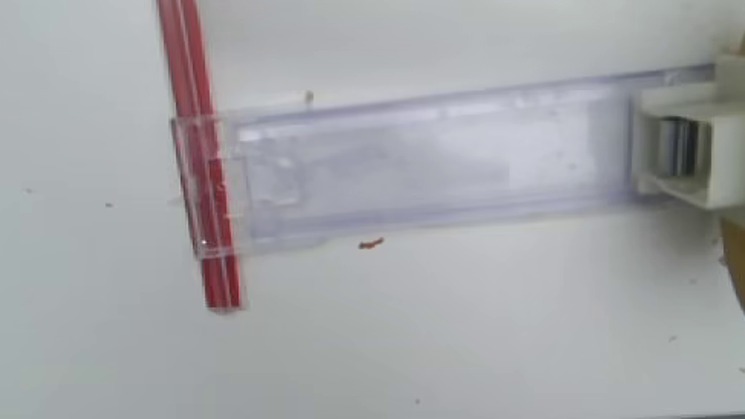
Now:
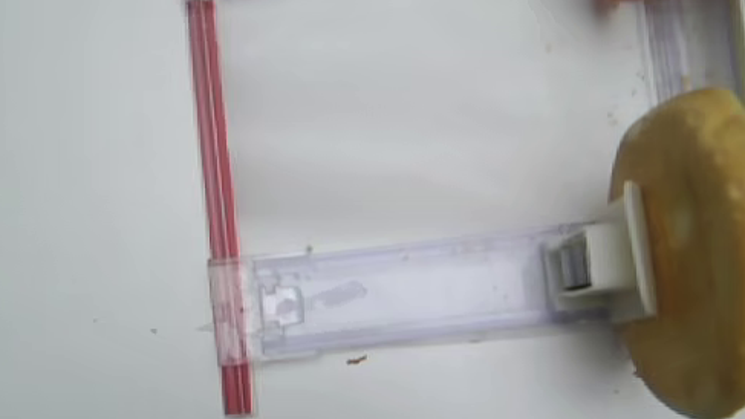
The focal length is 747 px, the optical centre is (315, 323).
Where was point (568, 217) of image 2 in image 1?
[675, 58]
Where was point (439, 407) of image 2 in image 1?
[472, 302]
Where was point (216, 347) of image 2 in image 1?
[190, 230]
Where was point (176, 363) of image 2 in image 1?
[144, 250]
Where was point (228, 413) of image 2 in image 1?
[212, 306]
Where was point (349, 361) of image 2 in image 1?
[362, 245]
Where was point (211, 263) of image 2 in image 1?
[177, 123]
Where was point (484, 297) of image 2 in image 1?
[543, 166]
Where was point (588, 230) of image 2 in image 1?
[716, 120]
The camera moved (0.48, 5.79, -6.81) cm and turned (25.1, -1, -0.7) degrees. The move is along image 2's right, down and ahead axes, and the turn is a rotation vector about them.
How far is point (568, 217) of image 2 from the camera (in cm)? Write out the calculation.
Match in image 1: (675, 58)
Lens distortion: small
Corrected for the turn = (675, 58) rotated by (-25.1, 1, 0.7) degrees = (673, 399)
Disparity in y = 399 − 217 = 182 px
Pixels from centre = 399 − 323 = 76 px
Depth = (focal length × move down − pixels from centre × move ahead) ÷ disparity = (747 × 5.79 − 76 × (-6.81)) ÷ 182 = (4325.13 − (-517.56)) ÷ 182 = 4842.69 ÷ 182 = 26.6 cm
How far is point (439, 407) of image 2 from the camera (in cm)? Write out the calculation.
Match in image 1: (472, 302)
Lens distortion: small
Corrected for the turn = (472, 302) rotated by (-25.1, 1, 0.7) degrees = (499, 651)
Disparity in y = 651 − 407 = 244 px
Pixels from centre = 651 − 323 = 328 px
Depth = (focal length × move down − pixels from centre × move ahead) ÷ disparity = (747 × 5.79 − 328 × (-6.81)) ÷ 244 = (4325.13 − (-2233.68)) ÷ 244 = 6558.81 ÷ 244 = 26.9 cm
